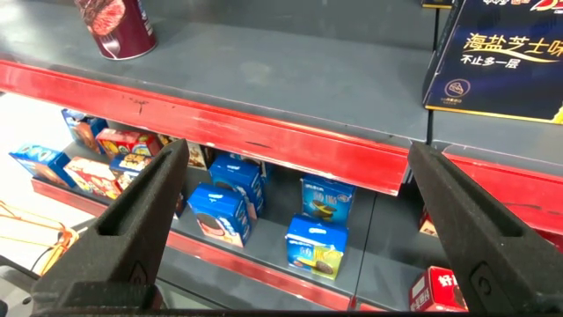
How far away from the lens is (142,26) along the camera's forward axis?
32.1 cm

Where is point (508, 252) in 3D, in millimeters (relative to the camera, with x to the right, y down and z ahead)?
(57, 24, 71)

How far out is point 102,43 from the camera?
317 millimetres

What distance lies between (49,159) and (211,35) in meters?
0.57

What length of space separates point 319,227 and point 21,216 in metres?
0.90

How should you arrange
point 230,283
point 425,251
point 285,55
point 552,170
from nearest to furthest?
point 552,170 < point 285,55 < point 425,251 < point 230,283

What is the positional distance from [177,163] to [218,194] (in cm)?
44.1

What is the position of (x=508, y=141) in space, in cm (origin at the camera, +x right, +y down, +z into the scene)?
(17.3, -1.3, 21.6)

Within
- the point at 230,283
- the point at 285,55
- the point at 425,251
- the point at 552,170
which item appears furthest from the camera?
the point at 230,283

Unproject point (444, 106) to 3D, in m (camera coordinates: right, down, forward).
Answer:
(0.137, -0.043, 0.238)

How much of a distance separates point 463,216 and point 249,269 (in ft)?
1.82

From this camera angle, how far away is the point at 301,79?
0.941 ft

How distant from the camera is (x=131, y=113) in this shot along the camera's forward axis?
0.31 meters

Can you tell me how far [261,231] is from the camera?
2.012 feet

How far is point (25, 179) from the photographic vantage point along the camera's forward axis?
828mm

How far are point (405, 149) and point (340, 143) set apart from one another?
0.05 meters

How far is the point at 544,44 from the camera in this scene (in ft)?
0.61

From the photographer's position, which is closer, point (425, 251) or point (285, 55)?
point (285, 55)

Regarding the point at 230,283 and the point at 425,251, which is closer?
the point at 425,251

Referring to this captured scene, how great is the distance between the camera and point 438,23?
1.122 feet

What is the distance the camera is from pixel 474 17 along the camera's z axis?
186mm

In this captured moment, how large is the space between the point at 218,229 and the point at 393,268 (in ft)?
1.15
